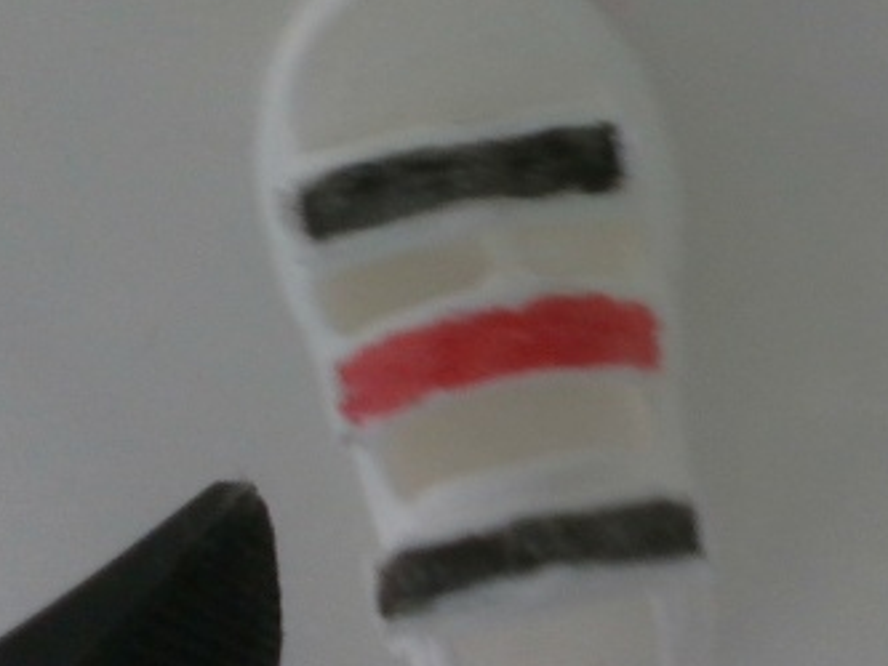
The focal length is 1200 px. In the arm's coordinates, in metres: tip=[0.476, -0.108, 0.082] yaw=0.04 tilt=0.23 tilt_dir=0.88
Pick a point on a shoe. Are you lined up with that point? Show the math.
Shoe: at (481, 382)
Spot straight below the gripper: (587, 470)
Gap right in the image ≈ -0.013 m
Gap up in the image ≈ 0.012 m
Image right, in the arm's axes = (cos(yaw), sin(yaw)) = (cos(0.04), sin(0.04)) = (0.999, 0.040)
Image up, in the arm's axes = (-sin(yaw), cos(yaw)) = (-0.040, 0.999)
Move = gap right * image right + gap up * image up = -0.013 * (0.999, 0.040) + 0.012 * (-0.040, 0.999) = (-0.013, 0.011) m
Target = tip + move = (0.476, -0.108) + (-0.013, 0.011) = (0.463, -0.097) m
Length of the move = sqrt((-0.013)^2 + 0.011^2) = 0.017 m
Lined up (within 0.02 m)? 0.017 < 0.02, so yes
